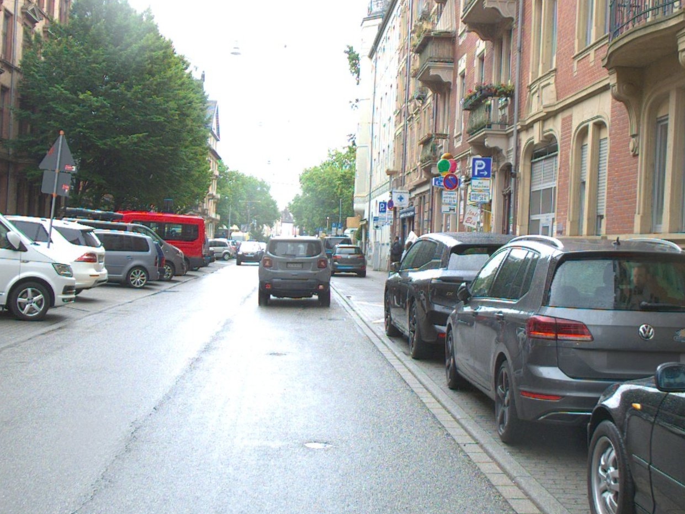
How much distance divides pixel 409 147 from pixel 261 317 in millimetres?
28995

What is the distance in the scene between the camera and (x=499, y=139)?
24.3 m

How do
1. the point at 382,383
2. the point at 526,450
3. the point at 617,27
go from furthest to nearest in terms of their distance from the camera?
the point at 617,27
the point at 382,383
the point at 526,450

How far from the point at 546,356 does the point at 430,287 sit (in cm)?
496

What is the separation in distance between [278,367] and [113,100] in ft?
101

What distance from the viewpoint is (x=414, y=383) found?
997cm

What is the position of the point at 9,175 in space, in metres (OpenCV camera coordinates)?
(-16.56, -3.85, 43.72)

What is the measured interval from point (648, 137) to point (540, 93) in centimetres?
681

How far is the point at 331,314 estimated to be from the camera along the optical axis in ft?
63.0

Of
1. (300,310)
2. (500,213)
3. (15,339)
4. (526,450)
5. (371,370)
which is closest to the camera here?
(526,450)

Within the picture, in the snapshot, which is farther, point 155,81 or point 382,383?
point 155,81

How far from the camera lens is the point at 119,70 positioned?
3946 cm

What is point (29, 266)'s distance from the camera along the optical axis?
15.6 metres

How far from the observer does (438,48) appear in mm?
33419

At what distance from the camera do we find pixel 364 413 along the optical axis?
818 centimetres

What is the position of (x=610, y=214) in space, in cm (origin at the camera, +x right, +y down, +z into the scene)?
(485, -73, 1636)

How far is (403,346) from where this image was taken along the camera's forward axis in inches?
528

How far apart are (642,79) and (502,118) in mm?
10227

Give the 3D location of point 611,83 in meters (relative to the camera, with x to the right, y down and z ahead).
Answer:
(4.46, -2.75, 14.89)

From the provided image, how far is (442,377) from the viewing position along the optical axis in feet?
34.1

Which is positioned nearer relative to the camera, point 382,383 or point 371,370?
point 382,383

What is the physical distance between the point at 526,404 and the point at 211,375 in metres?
4.59

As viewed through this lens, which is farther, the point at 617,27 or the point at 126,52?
the point at 126,52
